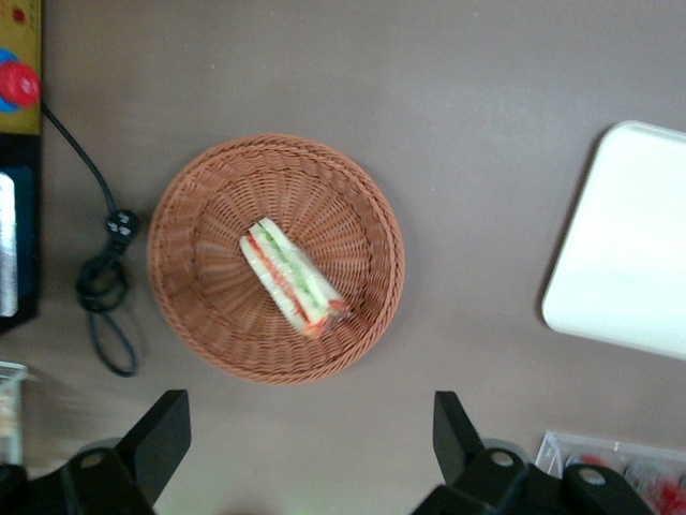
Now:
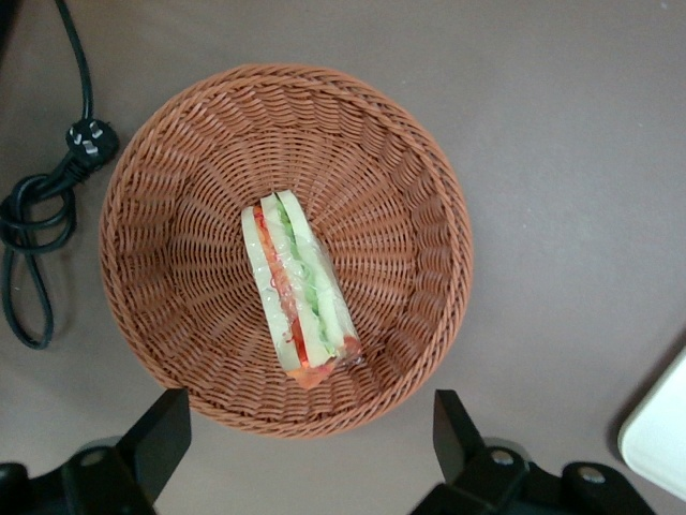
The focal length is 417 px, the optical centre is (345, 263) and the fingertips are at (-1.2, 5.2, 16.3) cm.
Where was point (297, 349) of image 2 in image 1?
[302, 317]
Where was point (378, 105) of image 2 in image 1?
[305, 147]
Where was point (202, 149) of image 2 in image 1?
[199, 207]
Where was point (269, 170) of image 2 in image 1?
[248, 207]
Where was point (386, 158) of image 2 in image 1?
[323, 175]
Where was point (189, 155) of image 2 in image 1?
[191, 214]
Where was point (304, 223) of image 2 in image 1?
[283, 237]
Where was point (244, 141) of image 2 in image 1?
[225, 192]
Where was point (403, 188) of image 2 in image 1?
[341, 191]
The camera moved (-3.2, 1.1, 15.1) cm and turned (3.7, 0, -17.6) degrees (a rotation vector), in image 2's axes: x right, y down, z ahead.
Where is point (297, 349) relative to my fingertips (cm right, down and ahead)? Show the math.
In image 1: (302, 317)
Lens distortion: small
Corrected for the turn = (302, 317) rotated by (-3.7, 0, 17.6) degrees = (283, 328)
Parallax in y = 328 - 349 = -21 px
Pixels from centre = 328 - 263 = 65 px
Depth = (focal length × move down - pixels from centre × move ahead) / parallax = (417 × 1.1 - 65 × 15.1) / (-21) = (458.7 - 981.5) / (-21) = -522.8 / (-21) = 24.9 cm
Right of the camera = (x - centre x) × depth / focal length = (297 - 345) × 24.9 / 417 = -2.9 cm
Down from the camera = (y - centre y) × depth / focal length = (349 - 263) × 24.9 / 417 = 5.1 cm
Offset = (right, down, depth) - fingertips = (-2.9, 5.1, 24.9) - (-1.2, 5.2, 16.3) = (-1.7, -0.1, 8.6) cm
Would closing now pinch that exact spot? no
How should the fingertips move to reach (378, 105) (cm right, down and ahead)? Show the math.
In image 1: (305, 147)
Lens distortion: small
Corrected for the turn = (305, 147) rotated by (-3.7, 0, 17.6) degrees = (338, 169)
Parallax in y = 169 - 105 = 64 px
Pixels from centre = 169 - 263 = -94 px
Depth = (focal length × move down - pixels from centre × move ahead) / parallax = (417 × 1.1 - (-94) × 15.1) / 64 = (458.7 - (-1419.4)) / 64 = 1878.1 / 64 = 29.3 cm
Right of the camera = (x - centre x) × depth / focal length = (378 - 345) × 29.3 / 417 = 2.3 cm
Down from the camera = (y - centre y) × depth / focal length = (105 - 263) × 29.3 / 417 = -11.1 cm
Offset = (right, down, depth) - fingertips = (2.3, -11.1, 29.3) - (-1.2, 5.2, 16.3) = (3.5, -16.3, 13.0) cm
Would closing now pinch that exact spot? no
